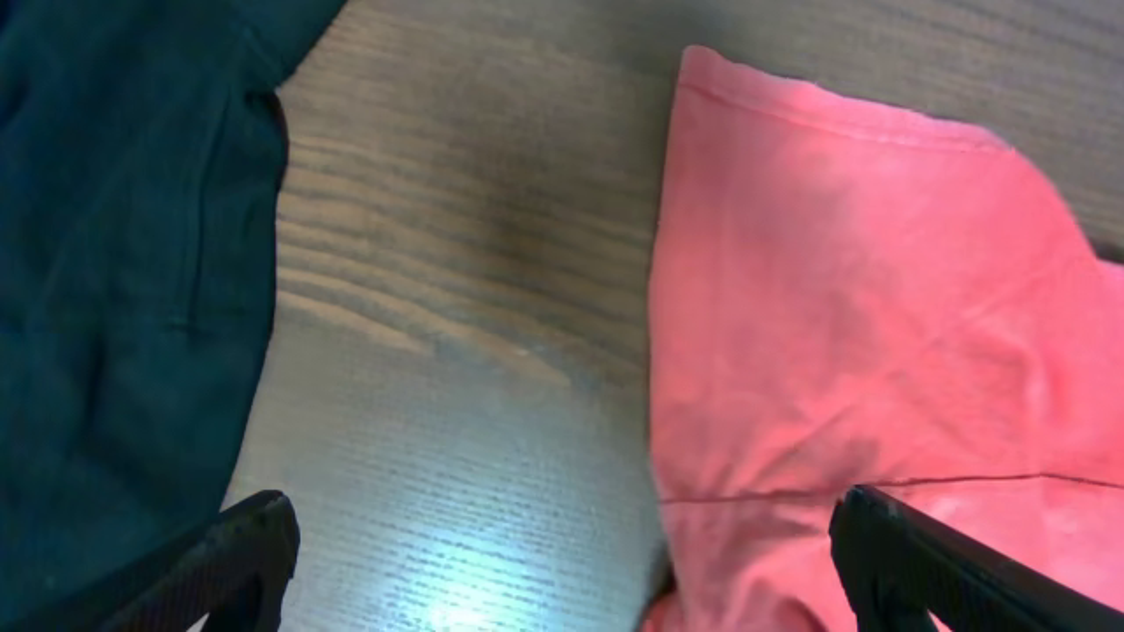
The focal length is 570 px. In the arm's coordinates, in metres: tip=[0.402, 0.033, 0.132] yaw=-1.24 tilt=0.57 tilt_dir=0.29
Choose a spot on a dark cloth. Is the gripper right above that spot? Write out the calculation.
Dark cloth: pixel (106, 264)
Where the gripper would land: (553, 439)
Error right in the picture ≈ -0.187 m
Error up in the picture ≈ 0.069 m
Picture right, in the arm's axes = (cos(yaw), sin(yaw)) = (cos(-1.24), sin(-1.24)) = (0.325, -0.946)
Picture up, in the arm's axes = (-sin(yaw), cos(yaw)) = (0.946, 0.325)
Move = error right × picture right + error up × picture up = -0.187 × (0.325, -0.946) + 0.069 × (0.946, 0.325) = (0.004, 0.199) m
Target = tip + move = (0.402, 0.033) + (0.004, 0.199) = (0.406, 0.232) m
Length of the move = √(0.004² + 0.199²) = 0.199 m
Lined up (within 0.02 m)? 0.199 ≥ 0.02, so no
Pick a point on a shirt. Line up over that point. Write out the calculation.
Shirt: pixel (843, 301)
Where the gripper would land: (553, 439)
Error right in the picture ≈ 0.124 m
Error up in the picture ≈ 0.059 m
Picture right, in the arm's axes = (cos(yaw), sin(yaw)) = (cos(-1.24), sin(-1.24)) = (0.325, -0.946)
Picture up, in the arm's axes = (-sin(yaw), cos(yaw)) = (0.946, 0.325)
Move = error right × picture right + error up × picture up = 0.124 × (0.325, -0.946) + 0.059 × (0.946, 0.325) = (0.096, -0.098) m
Target = tip + move = (0.402, 0.033) + (0.096, -0.098) = (0.498, -0.065) m
Length of the move = √(0.096² + (-0.098)²) = 0.137 m
Already lined up (within 0.02 m)? 0.137 ≥ 0.02, so no
